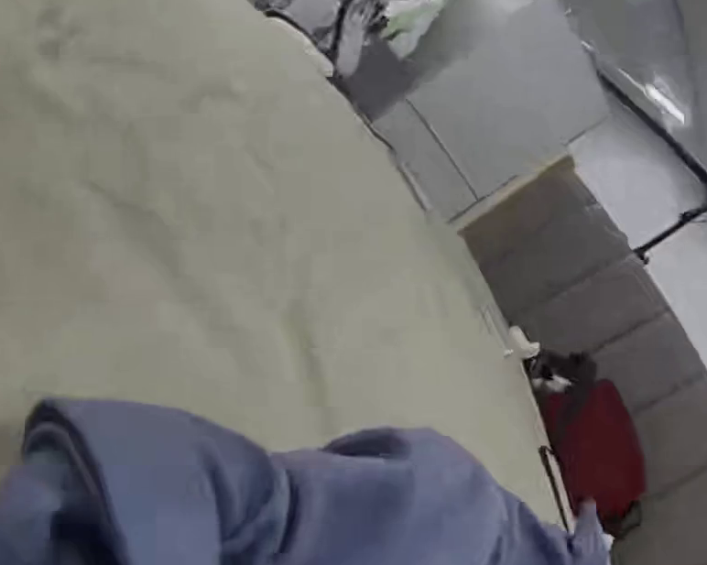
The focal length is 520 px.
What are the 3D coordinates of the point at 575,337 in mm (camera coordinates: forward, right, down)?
(1083, 483, 102)

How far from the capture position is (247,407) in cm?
16.6

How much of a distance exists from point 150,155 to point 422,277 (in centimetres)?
41.1

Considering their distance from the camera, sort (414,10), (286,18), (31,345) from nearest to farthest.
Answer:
(31,345)
(286,18)
(414,10)

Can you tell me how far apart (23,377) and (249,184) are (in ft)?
0.669

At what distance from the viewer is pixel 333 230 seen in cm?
37.6

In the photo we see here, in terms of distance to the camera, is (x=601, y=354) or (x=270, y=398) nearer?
(x=270, y=398)

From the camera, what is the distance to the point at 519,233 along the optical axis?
128.2 centimetres

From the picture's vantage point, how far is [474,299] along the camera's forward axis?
888 mm

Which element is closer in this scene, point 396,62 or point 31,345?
point 31,345

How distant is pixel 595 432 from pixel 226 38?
2.719ft

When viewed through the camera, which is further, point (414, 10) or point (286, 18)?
point (414, 10)

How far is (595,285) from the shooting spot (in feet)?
3.639

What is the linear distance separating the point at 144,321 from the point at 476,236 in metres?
1.274

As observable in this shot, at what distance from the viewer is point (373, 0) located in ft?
9.050

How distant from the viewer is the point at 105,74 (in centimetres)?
21.4

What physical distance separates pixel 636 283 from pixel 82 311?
1162 millimetres

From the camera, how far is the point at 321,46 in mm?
3171

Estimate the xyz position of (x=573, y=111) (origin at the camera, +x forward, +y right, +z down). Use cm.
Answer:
(339.3, 156.5, -117.0)

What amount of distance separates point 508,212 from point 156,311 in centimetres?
128.1

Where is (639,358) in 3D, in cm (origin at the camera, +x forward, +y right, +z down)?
(98.3, 59.2, 13.0)

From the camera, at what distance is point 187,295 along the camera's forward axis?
0.560ft

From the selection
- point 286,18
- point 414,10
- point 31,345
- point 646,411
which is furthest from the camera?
point 414,10
